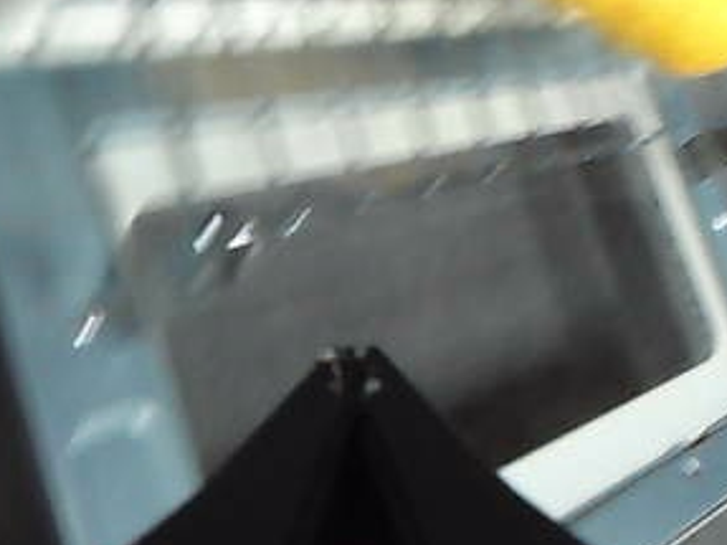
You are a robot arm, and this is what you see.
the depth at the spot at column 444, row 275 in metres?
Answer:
0.369 m.
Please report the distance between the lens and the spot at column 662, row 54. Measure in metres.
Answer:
0.305 m.
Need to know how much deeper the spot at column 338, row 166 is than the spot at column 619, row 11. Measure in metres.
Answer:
0.055 m.
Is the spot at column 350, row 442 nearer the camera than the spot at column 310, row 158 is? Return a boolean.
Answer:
True
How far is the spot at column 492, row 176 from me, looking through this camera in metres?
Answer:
0.397 m.
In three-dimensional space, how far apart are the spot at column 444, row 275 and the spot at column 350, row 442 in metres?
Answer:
0.259 m.
